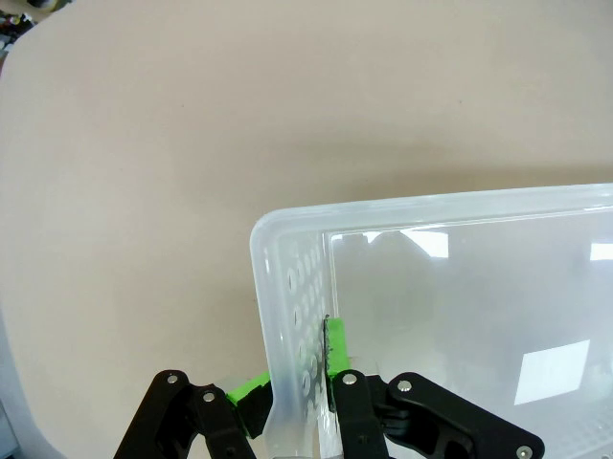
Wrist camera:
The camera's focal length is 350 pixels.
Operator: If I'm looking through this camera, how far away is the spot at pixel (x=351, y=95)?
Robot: 198 mm, roughly.
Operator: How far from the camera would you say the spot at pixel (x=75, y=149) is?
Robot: Somewhere near 236 mm.
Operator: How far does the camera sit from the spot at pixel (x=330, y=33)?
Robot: Estimated at 197 mm.
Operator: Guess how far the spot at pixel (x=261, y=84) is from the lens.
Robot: The depth is 207 mm.
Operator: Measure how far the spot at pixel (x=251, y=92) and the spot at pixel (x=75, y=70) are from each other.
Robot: Around 172 mm, point to point.
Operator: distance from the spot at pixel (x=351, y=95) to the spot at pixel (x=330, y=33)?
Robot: About 46 mm, straight-line.
